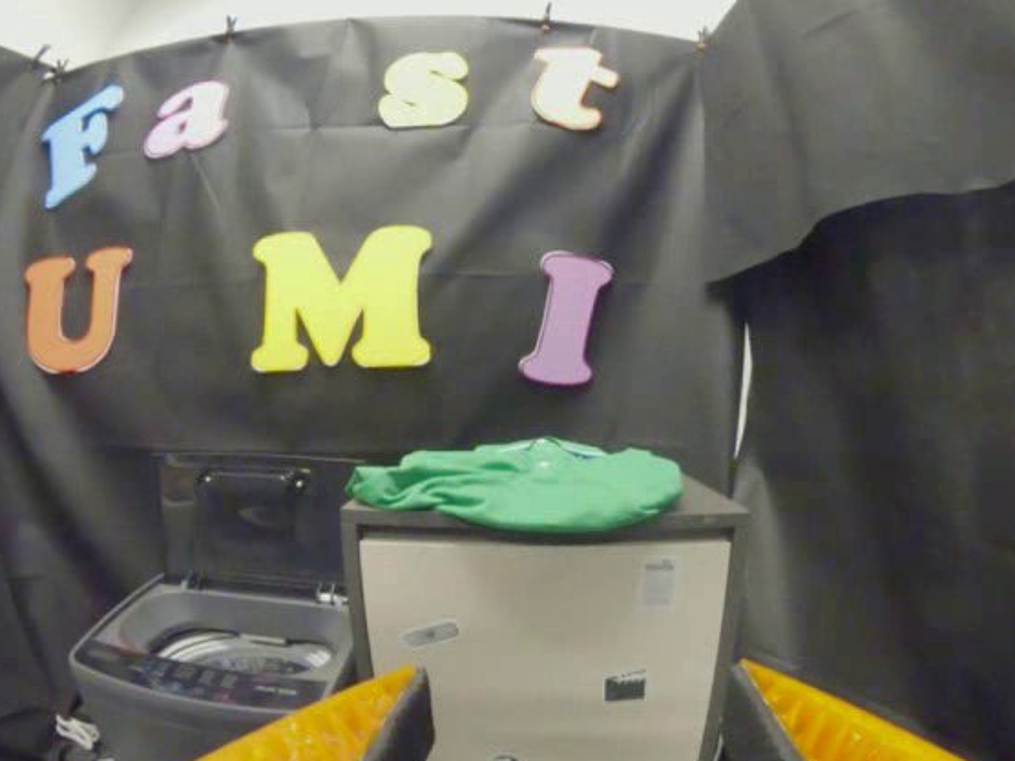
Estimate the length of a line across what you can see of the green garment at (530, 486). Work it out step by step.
True size ≈ 31.8 cm
Opposite edges: (347, 486), (681, 486)
Size in the image = 681 - 347 = 334 px
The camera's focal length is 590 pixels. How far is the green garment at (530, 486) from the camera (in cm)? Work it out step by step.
Depth = focal length · true size / size in the image = 590 · 31.8 / 334 = 56.2 cm
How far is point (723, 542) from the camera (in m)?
0.550
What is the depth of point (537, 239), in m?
1.112
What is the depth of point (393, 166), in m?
1.021
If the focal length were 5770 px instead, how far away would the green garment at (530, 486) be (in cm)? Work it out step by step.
Depth = focal length · true size / size in the image = 5770 · 31.8 / 334 = 549.4 cm
